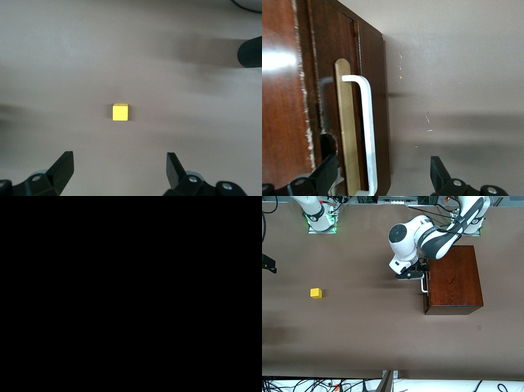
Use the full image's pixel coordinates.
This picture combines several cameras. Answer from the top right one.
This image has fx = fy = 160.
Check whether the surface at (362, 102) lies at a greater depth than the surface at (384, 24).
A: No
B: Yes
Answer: A
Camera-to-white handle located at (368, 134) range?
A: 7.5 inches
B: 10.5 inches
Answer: A
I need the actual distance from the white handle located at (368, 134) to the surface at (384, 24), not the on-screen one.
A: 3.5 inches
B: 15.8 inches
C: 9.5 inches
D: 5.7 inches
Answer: C
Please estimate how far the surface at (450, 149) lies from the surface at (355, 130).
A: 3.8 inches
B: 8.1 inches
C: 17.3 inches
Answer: B
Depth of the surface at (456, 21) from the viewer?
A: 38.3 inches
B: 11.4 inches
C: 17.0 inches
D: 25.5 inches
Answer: B
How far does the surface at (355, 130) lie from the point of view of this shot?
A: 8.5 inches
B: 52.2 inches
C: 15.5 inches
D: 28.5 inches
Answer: A
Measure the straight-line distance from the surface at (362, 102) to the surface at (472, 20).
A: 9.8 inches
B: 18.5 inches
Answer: A
